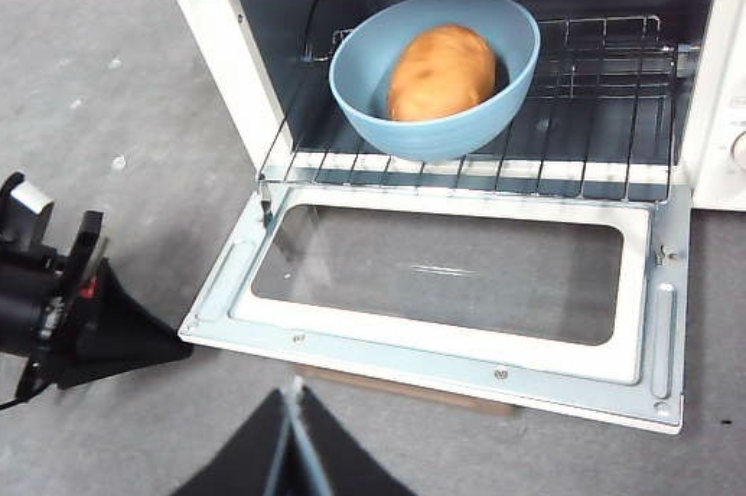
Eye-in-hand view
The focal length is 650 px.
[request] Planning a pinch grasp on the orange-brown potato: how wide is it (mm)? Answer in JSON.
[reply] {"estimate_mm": 61}
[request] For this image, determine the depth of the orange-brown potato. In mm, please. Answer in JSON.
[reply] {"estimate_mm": 365}
